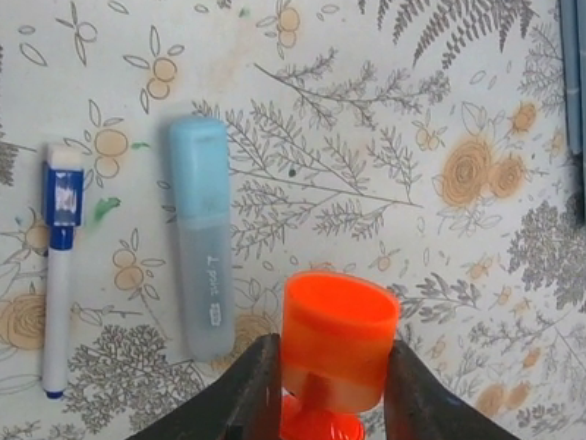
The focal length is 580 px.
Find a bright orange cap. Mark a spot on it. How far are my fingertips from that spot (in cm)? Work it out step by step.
Where the fingertips would meet: at (331, 352), depth ≈ 14.9 cm
Bright orange cap: at (340, 317), depth ≈ 13.1 cm
Ahead = object depth − fingertip depth = 13.1 − 14.9 = -1.8 cm
Right of the fingertips ≈ 0.2 cm
Down from the fingertips ≈ -1.0 cm
Straight-line distance = √(ahead² + right² + down²) = √((-1.8)² + 0.2² + (-1.0)²) = 2.1 cm
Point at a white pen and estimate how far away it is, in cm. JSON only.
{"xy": [63, 178], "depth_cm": 21.4}
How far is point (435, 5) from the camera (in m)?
0.293
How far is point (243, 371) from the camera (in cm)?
11.6
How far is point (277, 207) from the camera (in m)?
0.288
